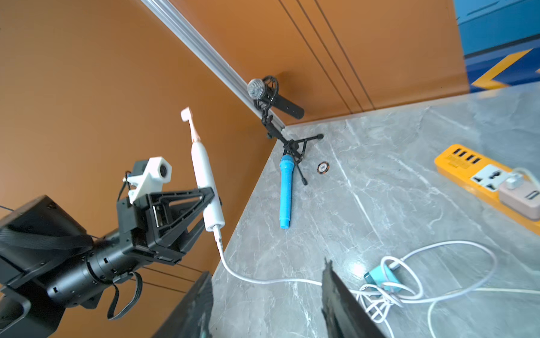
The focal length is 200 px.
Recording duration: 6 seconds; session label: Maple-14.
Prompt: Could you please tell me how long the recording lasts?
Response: 6 seconds

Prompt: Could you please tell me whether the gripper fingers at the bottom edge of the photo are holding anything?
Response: No object is visibly held between the gripper fingers at the bottom edge.

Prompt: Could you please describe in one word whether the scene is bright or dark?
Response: Bright

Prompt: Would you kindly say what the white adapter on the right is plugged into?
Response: The orange power strip

Prompt: In terms of distance from the camera, does the white electric toothbrush at pixel (202, 174) exceed the round chip at pixel (323, 167)? Format: JSON
Response: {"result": false}

Prompt: How far back from the lens is the orange power strip at pixel (454, 164)? Give it in centimeters. Format: JSON
Response: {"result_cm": 35.8}

